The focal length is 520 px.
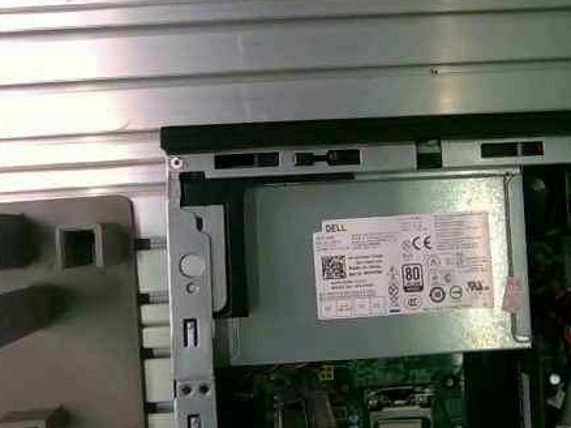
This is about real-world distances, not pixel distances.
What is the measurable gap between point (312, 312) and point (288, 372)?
15.1 centimetres

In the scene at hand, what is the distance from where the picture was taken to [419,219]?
22.4cm

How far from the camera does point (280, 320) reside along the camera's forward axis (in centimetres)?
22.1

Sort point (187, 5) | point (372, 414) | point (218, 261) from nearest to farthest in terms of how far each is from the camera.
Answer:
point (218, 261), point (372, 414), point (187, 5)

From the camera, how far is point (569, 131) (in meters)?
0.22

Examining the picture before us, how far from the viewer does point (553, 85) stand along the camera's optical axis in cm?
39.2

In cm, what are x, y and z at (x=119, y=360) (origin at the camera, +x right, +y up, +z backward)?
(-12.0, -10.6, -36.8)

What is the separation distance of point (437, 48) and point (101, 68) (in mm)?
253

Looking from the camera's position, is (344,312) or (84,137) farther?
(84,137)

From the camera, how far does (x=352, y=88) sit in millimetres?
386

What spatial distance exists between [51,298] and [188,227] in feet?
0.70

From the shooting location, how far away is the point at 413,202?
0.735 ft

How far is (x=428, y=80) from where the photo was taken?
0.39 meters

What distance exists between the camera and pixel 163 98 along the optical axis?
14.93 inches

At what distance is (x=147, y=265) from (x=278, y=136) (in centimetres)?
20.2

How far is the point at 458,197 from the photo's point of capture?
22.5 cm

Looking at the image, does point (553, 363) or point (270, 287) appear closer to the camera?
point (270, 287)

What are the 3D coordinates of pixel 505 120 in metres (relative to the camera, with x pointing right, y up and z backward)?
(0.092, 0.039, -0.216)

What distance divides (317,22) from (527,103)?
17.0 centimetres

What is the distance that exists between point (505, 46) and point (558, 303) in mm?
194

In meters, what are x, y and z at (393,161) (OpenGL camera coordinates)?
(0.045, 0.022, -0.215)

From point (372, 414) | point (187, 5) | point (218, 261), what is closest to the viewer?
point (218, 261)

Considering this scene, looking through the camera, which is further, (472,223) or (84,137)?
(84,137)
